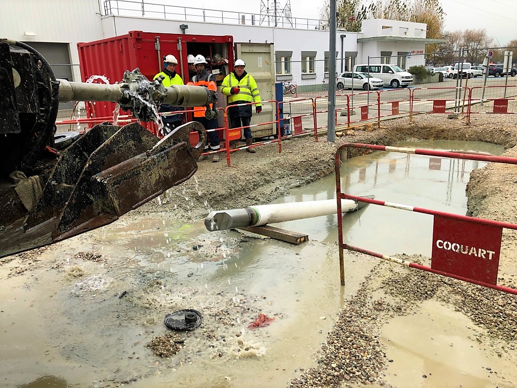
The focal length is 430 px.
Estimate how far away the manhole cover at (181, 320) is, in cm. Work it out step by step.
Opposite edges: (164, 320), (202, 320)
Actual size ≈ 30.3 cm
Apparent size = 202 − 164 = 38 px
Distance = focal length × actual size ÷ apparent size = 430 × 30.3 ÷ 38 = 342.9 cm
